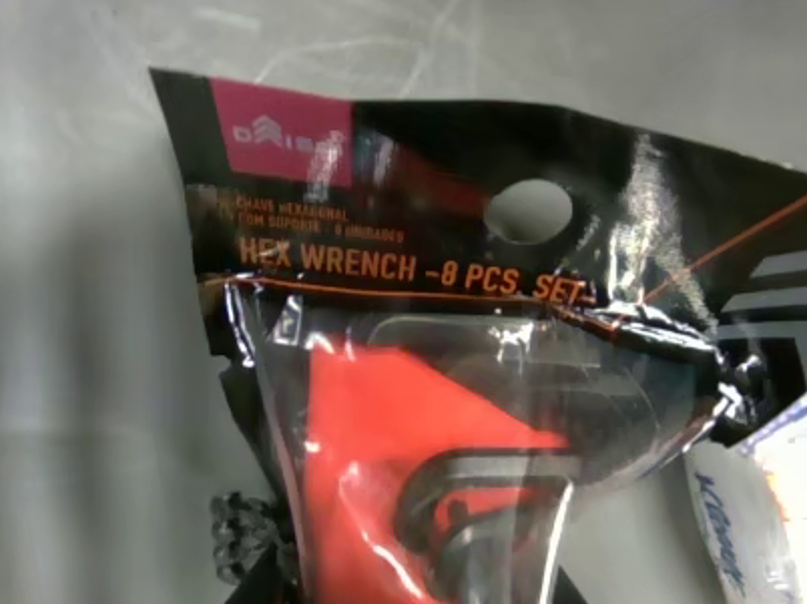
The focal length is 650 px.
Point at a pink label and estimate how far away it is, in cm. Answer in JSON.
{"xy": [286, 129], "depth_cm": 8.4}
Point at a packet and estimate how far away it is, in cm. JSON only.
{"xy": [478, 261], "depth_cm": 9.2}
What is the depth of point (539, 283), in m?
0.094
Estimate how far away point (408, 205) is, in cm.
8.8
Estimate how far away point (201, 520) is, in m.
0.100
